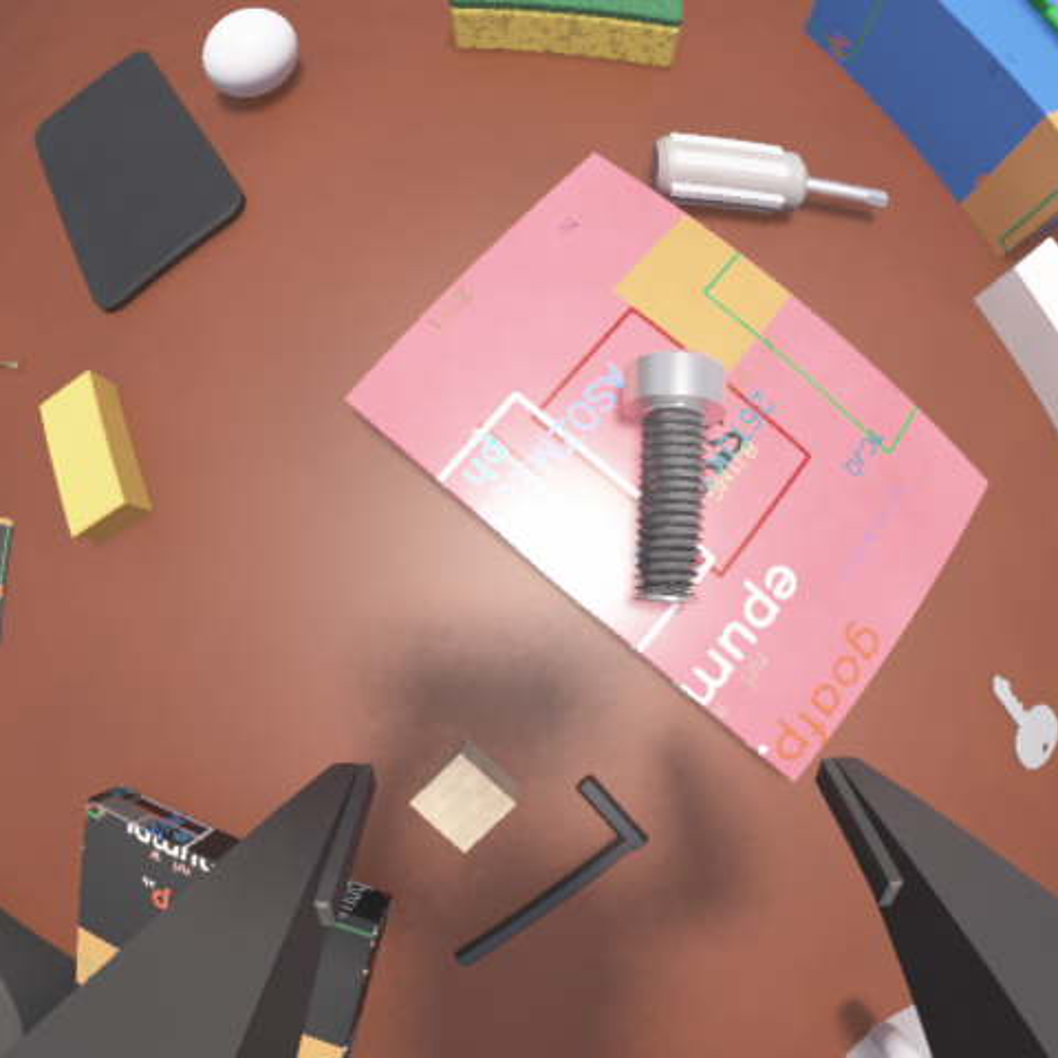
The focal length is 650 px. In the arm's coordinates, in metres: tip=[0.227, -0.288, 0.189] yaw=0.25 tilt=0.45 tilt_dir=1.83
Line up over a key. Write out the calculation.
Key: at (1028, 726)
Going straight down, the gripper lands at: (563, 685)
Gap right in the image ≈ 0.188 m
Gap up in the image ≈ -0.026 m
Image right, in the arm's axes = (cos(yaw), sin(yaw)) = (cos(0.25), sin(0.25)) = (0.969, 0.247)
Image up, in the arm's axes = (-sin(yaw), cos(yaw)) = (-0.247, 0.969)
Move = gap right * image right + gap up * image up = 0.188 * (0.969, 0.247) + (-0.026) * (-0.247, 0.969) = (0.189, 0.021) m
Target = tip + move = (0.227, -0.288) + (0.189, 0.021) = (0.416, -0.267) m
Length of the move = sqrt(0.189^2 + 0.021^2) = 0.190 m
Lined up already (within 0.02 m)? 0.190 >= 0.02, so no
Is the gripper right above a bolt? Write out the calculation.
Bolt: at (673, 463)
Going straight down, the gripper lands at: (563, 685)
Gap right in the image ≈ 0.029 m
Gap up in the image ≈ 0.064 m
Image right, in the arm's axes = (cos(yaw), sin(yaw)) = (cos(0.25), sin(0.25)) = (0.969, 0.247)
Image up, in the arm's axes = (-sin(yaw), cos(yaw)) = (-0.247, 0.969)
Move = gap right * image right + gap up * image up = 0.029 * (0.969, 0.247) + 0.064 * (-0.247, 0.969) = (0.012, 0.069) m
Target = tip + move = (0.227, -0.288) + (0.012, 0.069) = (0.239, -0.219) m
Length of the move = sqrt(0.012^2 + 0.069^2) = 0.070 m
Lined up (within 0.02 m)? 0.070 >= 0.02, so no
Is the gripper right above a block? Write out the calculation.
Block: at (93, 459)
Going straight down, the gripper lands at: (563, 685)
Gap right in the image ≈ -0.164 m
Gap up in the image ≈ 0.071 m
Image right, in the arm's axes = (cos(yaw), sin(yaw)) = (cos(0.25), sin(0.25)) = (0.969, 0.247)
Image up, in the arm's axes = (-sin(yaw), cos(yaw)) = (-0.247, 0.969)
Move = gap right * image right + gap up * image up = -0.164 * (0.969, 0.247) + 0.071 * (-0.247, 0.969) = (-0.176, 0.028) m
Target = tip + move = (0.227, -0.288) + (-0.176, 0.028) = (0.051, -0.260) m
Length of the move = sqrt((-0.176)^2 + 0.028^2) = 0.178 m
Lined up (within 0.02 m)? 0.178 >= 0.02, so no
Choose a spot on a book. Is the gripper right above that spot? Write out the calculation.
Book: at (785, 463)
Going straight down, the gripper lands at: (563, 685)
Gap right in the image ≈ 0.072 m
Gap up in the image ≈ 0.070 m
Image right, in the arm's axes = (cos(yaw), sin(yaw)) = (cos(0.25), sin(0.25)) = (0.969, 0.247)
Image up, in the arm's axes = (-sin(yaw), cos(yaw)) = (-0.247, 0.969)
Move = gap right * image right + gap up * image up = 0.072 * (0.969, 0.247) + 0.070 * (-0.247, 0.969) = (0.052, 0.086) m
Target = tip + move = (0.227, -0.288) + (0.052, 0.086) = (0.279, -0.202) m
Length of the move = sqrt(0.052^2 + 0.086^2) = 0.100 m
Lined up (within 0.02 m)? 0.100 >= 0.02, so no
